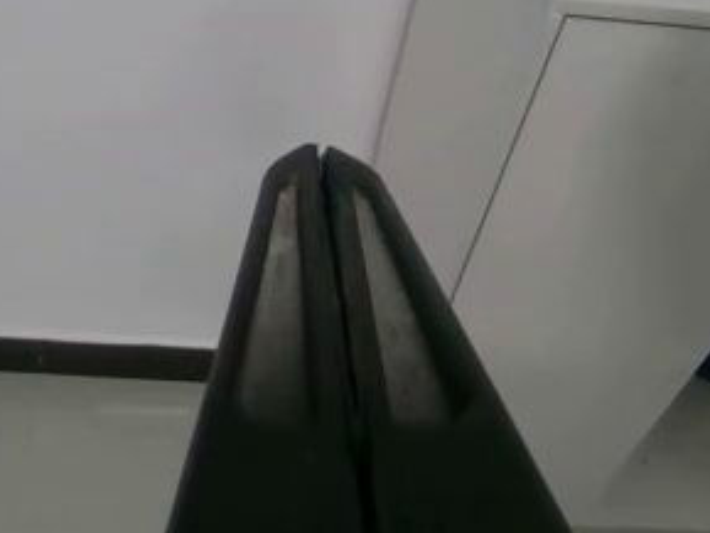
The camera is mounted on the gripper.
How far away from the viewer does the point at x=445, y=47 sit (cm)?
Estimated at 56.0 centimetres.
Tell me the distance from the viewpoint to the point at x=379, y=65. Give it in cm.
About 68.8 centimetres from the camera.
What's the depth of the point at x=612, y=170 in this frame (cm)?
The camera is 47.2 centimetres from the point at x=612, y=170.
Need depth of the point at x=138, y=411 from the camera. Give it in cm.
Approximately 92.3 centimetres.
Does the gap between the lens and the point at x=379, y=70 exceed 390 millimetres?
Yes.
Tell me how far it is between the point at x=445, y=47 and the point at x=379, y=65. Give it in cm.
Roughly 13.6 centimetres.
